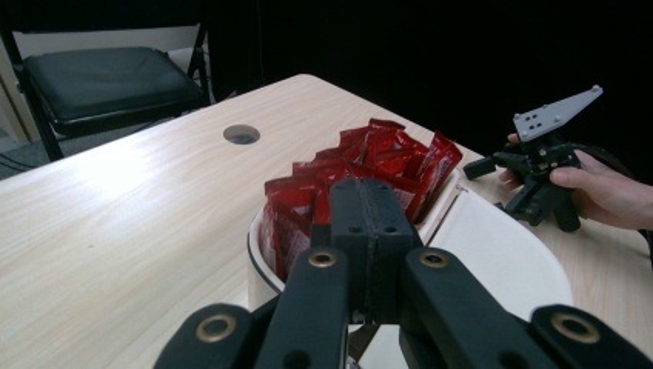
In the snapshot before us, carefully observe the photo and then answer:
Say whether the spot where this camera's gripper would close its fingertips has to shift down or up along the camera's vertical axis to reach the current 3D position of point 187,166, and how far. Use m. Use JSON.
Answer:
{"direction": "up", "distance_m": 0.029}

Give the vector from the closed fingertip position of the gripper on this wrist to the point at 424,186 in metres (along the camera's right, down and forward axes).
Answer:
(0.050, -0.006, 0.092)

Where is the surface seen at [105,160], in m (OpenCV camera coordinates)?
(-0.250, -0.027, 0.375)

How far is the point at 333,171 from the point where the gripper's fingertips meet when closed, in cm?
6.6

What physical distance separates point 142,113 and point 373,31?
810 millimetres

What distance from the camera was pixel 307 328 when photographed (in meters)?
0.053

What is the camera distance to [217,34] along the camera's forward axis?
1.559 meters

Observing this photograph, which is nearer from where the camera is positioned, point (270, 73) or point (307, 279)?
point (307, 279)

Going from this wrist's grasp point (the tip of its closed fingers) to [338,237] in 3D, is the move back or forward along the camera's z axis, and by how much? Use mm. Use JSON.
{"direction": "back", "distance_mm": 33}

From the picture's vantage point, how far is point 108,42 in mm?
1342

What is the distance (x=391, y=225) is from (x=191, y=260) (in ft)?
0.864

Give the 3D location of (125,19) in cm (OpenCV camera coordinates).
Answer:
(-48.5, -40.0, 79.8)

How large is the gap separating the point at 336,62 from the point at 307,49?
0.514ft

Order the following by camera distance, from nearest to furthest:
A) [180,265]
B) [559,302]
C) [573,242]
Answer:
[559,302], [180,265], [573,242]

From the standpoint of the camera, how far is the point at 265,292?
0.152 m

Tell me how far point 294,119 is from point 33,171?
0.324m

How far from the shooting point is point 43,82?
880mm

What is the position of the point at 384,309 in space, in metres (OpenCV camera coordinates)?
(0.014, 0.031, 0.083)

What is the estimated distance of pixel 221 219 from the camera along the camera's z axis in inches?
13.49

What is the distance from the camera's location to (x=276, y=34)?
58.15 inches

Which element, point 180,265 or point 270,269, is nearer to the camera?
point 270,269

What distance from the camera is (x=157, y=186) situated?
1.184 feet

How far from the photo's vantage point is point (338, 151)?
19.2cm

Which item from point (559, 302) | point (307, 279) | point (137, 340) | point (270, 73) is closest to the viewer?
point (307, 279)

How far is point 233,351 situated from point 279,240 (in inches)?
3.98

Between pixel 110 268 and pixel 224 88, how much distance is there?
5.259ft
